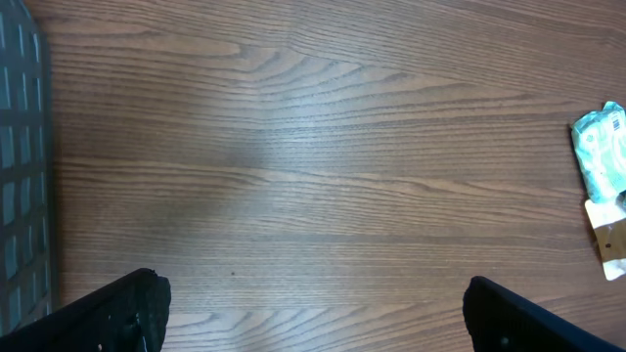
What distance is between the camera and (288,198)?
34.7 centimetres

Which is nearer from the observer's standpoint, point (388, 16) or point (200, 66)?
point (200, 66)

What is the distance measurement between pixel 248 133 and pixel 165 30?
4.74 inches

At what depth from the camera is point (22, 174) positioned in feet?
0.723

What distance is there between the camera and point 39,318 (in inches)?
9.79

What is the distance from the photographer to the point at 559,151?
43.2 cm

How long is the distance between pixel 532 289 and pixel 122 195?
54.6 centimetres

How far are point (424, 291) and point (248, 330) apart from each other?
22.6 cm

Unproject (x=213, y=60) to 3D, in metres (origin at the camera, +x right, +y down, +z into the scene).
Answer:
(-0.098, -0.114, 0.308)

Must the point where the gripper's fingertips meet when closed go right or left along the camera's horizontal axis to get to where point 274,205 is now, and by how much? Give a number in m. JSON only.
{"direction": "left", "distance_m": 0.043}

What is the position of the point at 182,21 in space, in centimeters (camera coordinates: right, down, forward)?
(-12.4, -14.6, 29.6)

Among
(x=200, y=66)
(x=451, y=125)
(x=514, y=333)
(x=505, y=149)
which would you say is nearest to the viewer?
(x=514, y=333)

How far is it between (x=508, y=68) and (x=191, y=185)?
0.399m

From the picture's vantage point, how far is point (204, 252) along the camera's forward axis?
0.333m

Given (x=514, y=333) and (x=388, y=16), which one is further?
(x=388, y=16)

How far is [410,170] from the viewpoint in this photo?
1.244 ft

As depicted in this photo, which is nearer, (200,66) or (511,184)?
(200,66)

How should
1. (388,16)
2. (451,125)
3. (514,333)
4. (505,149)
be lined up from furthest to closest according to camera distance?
(505,149)
(451,125)
(388,16)
(514,333)

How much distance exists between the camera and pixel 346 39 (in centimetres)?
33.7

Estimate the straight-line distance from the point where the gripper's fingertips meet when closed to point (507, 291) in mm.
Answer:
52

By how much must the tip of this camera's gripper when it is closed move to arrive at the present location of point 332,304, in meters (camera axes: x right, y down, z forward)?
(0.022, 0.119, 0.285)

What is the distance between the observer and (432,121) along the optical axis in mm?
377

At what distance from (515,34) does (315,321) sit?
16.80 inches

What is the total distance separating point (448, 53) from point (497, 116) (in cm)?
10.6

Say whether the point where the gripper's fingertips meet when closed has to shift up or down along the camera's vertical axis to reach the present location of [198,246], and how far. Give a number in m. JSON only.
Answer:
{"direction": "down", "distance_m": 0.039}

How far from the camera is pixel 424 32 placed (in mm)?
357

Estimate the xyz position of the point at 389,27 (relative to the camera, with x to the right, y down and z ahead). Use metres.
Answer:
(0.082, -0.163, 0.347)
